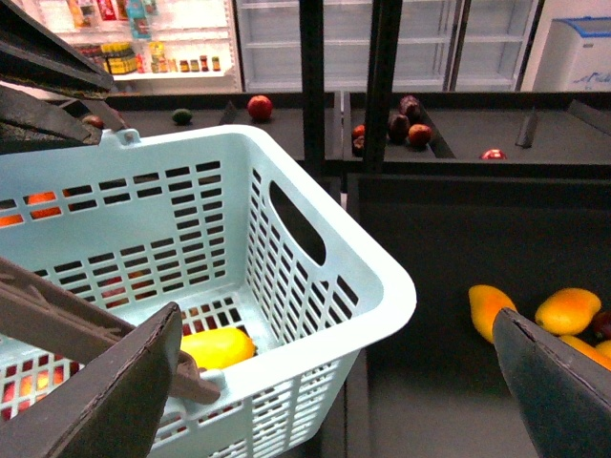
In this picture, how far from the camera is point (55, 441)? 5.8 cm
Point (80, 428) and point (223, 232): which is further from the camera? Point (223, 232)
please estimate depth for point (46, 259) 35.4 cm
